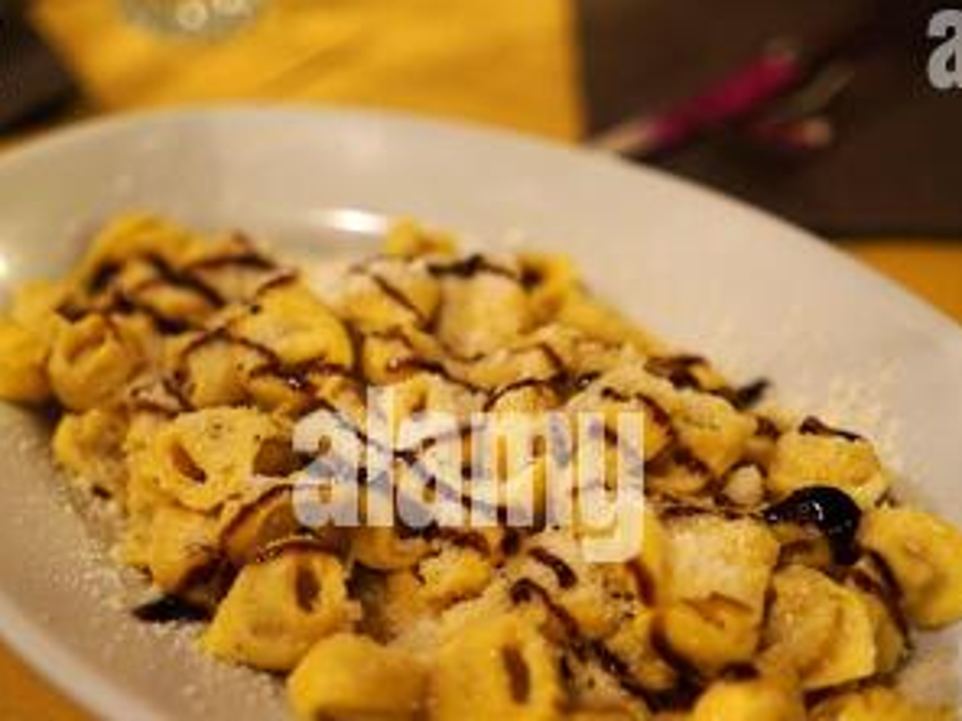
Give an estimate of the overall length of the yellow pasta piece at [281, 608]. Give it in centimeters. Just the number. 3.2
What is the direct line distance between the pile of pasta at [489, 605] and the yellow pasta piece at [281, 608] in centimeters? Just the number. 4.3
